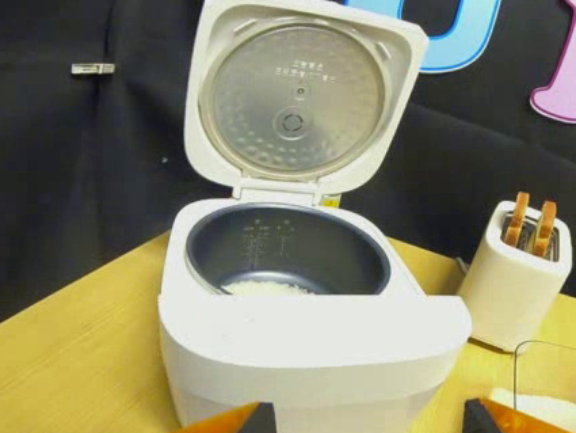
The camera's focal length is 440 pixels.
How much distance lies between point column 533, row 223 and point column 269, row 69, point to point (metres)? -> Straight line: 0.441 metres.
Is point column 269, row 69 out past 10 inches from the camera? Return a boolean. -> True
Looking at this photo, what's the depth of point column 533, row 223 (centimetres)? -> Depth: 55.7 centimetres.
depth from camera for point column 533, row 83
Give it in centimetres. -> Estimated at 62.0 centimetres.
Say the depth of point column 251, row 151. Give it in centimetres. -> That's 47.4 centimetres.
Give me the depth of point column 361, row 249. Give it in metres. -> I'd say 0.459 metres.
